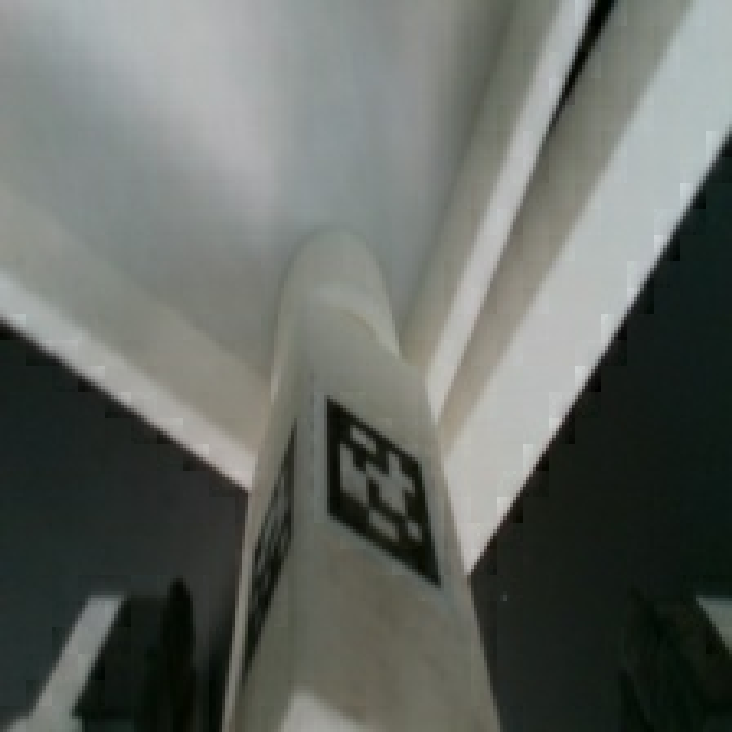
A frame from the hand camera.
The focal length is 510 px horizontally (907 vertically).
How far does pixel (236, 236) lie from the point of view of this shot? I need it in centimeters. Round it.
Seen from the camera, pixel (236, 236) lies at a depth of 15 centimeters.
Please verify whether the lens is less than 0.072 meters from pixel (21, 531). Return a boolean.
false
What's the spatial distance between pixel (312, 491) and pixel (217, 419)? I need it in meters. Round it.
Measured in 3D, the distance from pixel (312, 491) to pixel (217, 419) is 0.06 meters.
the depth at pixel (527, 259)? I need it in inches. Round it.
Seen from the camera, pixel (527, 259) lies at a depth of 5 inches.
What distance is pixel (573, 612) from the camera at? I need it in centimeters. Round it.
The camera sees pixel (573, 612) at a depth of 19 centimeters.
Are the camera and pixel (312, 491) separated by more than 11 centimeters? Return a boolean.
false
